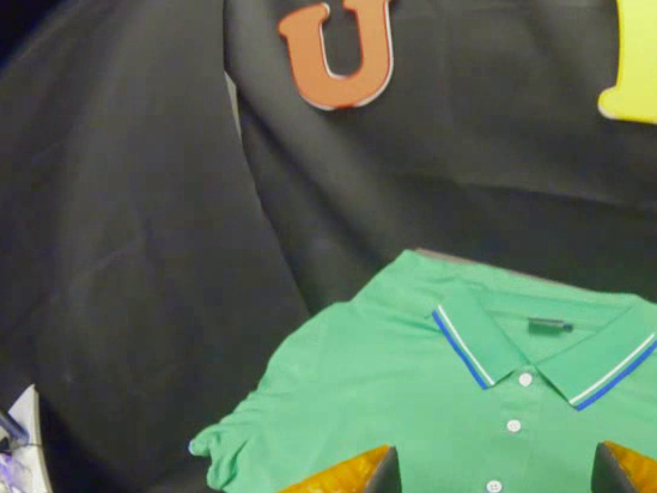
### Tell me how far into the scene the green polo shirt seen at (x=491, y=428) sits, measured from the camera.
Approximately 18.4 centimeters

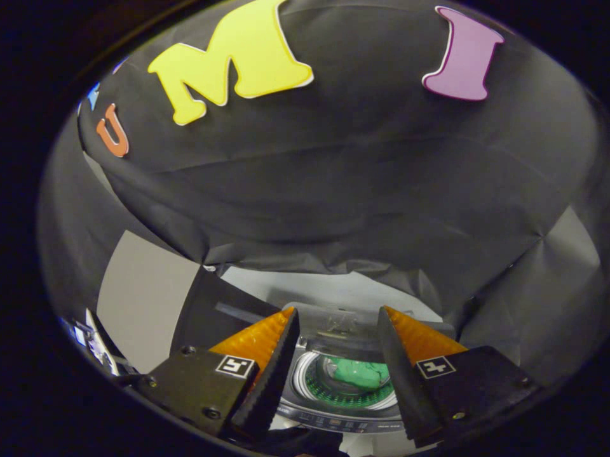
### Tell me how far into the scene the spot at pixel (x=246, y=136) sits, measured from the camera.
Approximately 42.0 centimeters

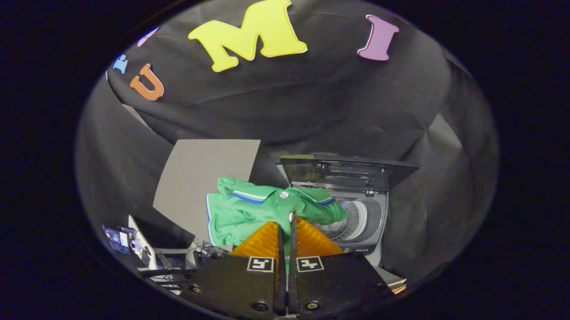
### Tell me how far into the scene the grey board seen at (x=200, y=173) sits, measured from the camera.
Approximately 32.9 centimeters

